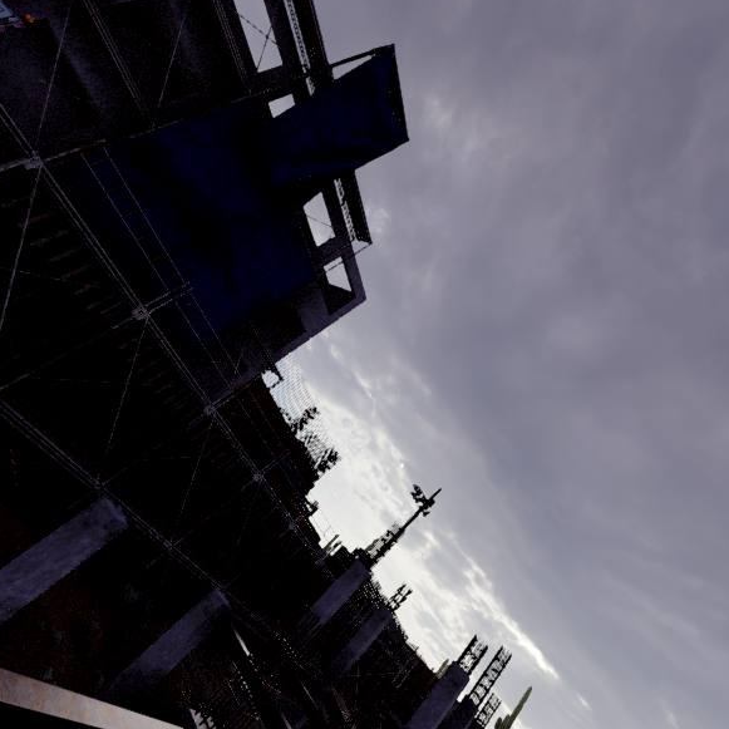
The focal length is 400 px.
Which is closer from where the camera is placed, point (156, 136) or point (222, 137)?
point (156, 136)

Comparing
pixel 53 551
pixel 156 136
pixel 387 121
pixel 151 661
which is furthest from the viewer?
pixel 387 121

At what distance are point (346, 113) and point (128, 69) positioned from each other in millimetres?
8472

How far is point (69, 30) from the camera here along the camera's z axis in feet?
43.2

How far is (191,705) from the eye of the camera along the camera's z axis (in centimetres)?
1509

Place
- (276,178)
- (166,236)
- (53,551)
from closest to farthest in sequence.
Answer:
(53,551) → (166,236) → (276,178)

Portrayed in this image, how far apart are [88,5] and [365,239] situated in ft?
45.1

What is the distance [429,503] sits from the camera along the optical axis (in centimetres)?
3336

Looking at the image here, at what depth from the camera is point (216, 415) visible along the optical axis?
15501 millimetres

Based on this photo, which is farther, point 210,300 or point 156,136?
point 210,300

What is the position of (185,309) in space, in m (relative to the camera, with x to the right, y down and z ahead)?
(-7.47, -2.31, 16.87)

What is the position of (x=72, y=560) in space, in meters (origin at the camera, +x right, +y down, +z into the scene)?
(-5.86, 3.92, 8.11)

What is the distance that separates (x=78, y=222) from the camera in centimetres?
974

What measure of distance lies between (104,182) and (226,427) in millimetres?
9194

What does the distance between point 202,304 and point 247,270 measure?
8.14 feet

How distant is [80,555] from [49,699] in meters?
5.51

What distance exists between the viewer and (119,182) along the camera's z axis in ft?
45.7

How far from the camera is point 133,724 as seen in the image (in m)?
4.37

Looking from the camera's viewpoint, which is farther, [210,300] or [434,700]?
[210,300]

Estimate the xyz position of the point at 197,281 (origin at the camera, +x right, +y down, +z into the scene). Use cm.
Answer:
(-692, -344, 1680)

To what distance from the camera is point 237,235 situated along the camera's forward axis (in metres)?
17.2

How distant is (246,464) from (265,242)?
32.4 feet

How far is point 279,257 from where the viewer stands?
18.8 m
